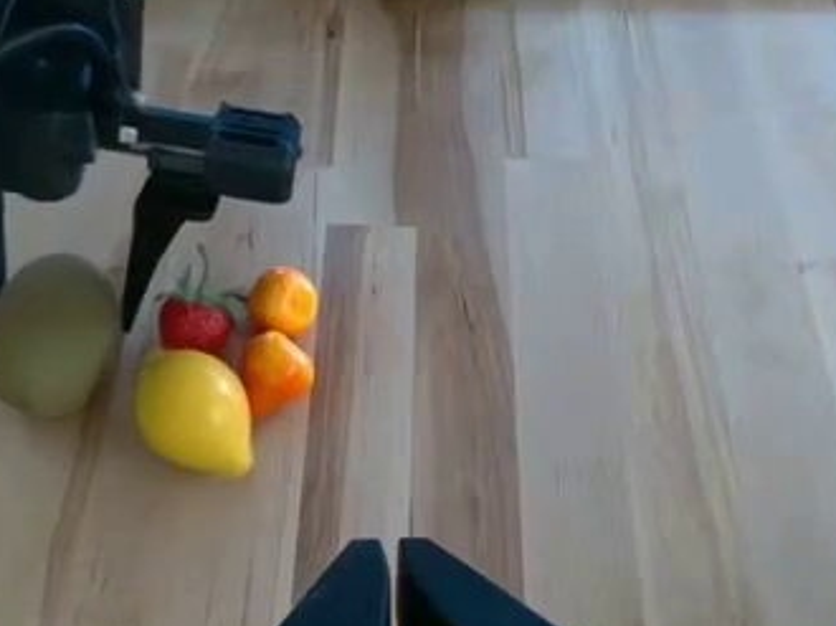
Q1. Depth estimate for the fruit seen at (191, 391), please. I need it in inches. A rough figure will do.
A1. Approx. 13in.

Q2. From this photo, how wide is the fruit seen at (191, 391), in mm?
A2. Approx. 44mm.

